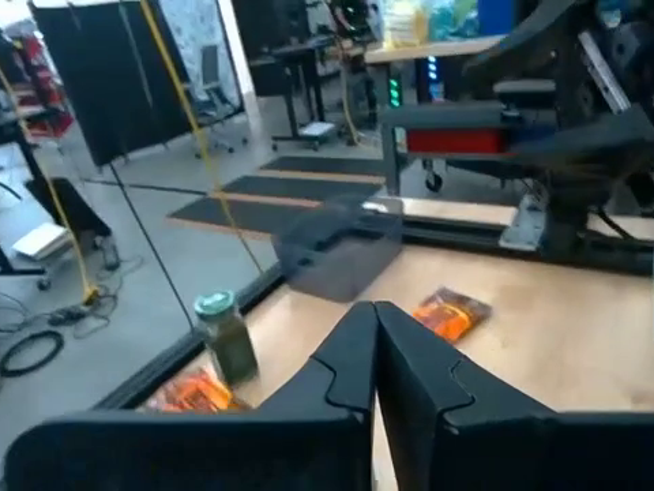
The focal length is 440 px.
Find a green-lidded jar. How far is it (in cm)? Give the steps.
Position in the image: (226, 334)
Edge pixels: (206, 344), (246, 331)
Apparent span = sqrt((246 - 206)**2 + (344 - 331)**2) = 42 px
Actual span ~ 4.5 cm
Depth = focal length * actual span / apparent span = 440 * 4.5 / 42 = 47.1 cm
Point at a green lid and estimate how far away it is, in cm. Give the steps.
Position in the image: (214, 304)
Edge pixels: (195, 310), (234, 300)
Apparent span = sqrt((234 - 195)**2 + (310 - 300)**2) = 40 px
Actual span ~ 4.2 cm
Depth = focal length * actual span / apparent span = 440 * 4.2 / 40 = 46.2 cm
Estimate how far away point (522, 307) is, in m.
0.56
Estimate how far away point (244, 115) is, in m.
6.07
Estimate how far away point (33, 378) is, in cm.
201.1
